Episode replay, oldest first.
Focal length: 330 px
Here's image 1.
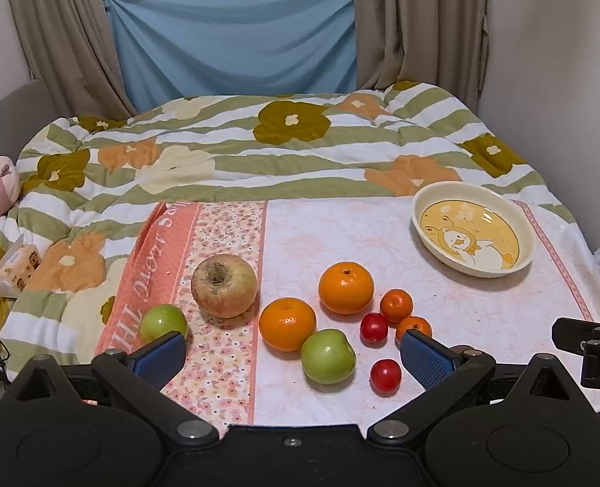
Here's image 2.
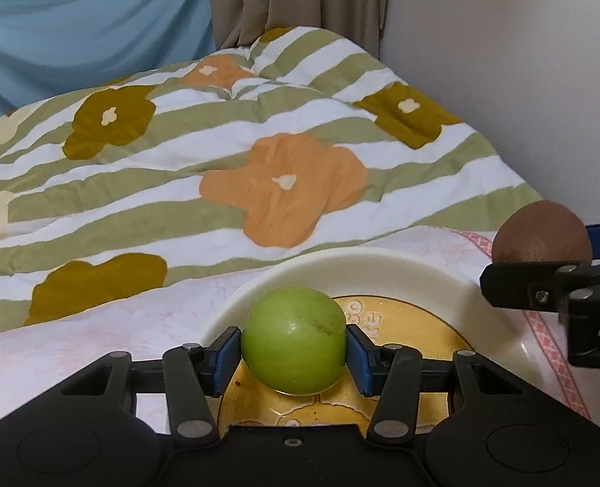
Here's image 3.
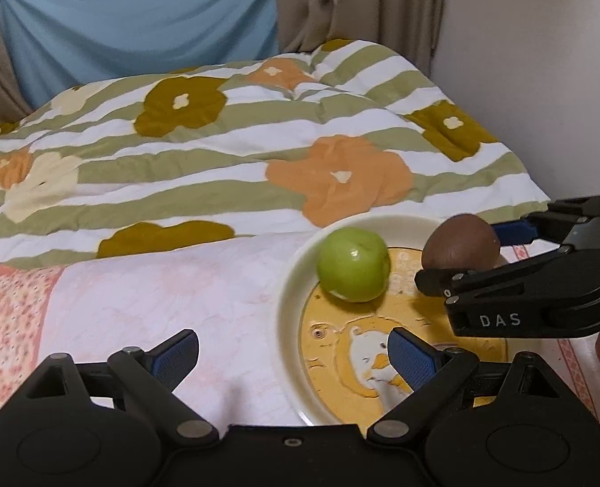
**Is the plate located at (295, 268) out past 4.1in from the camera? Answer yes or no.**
Yes

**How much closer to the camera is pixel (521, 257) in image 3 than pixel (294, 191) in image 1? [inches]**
22.7in

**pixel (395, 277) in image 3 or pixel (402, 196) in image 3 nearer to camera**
Pixel (395, 277) in image 3

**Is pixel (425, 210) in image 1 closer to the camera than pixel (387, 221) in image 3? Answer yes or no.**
No

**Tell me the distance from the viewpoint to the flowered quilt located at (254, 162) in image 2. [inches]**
23.0in

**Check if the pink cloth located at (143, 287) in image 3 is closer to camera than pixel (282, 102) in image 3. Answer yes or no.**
Yes

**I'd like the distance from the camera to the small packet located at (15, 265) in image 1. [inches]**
23.1in

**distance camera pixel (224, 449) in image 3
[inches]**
2.1in

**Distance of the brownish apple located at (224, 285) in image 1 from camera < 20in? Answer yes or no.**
Yes

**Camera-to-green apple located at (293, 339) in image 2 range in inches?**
5.0in

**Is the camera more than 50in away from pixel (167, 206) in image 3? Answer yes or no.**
No

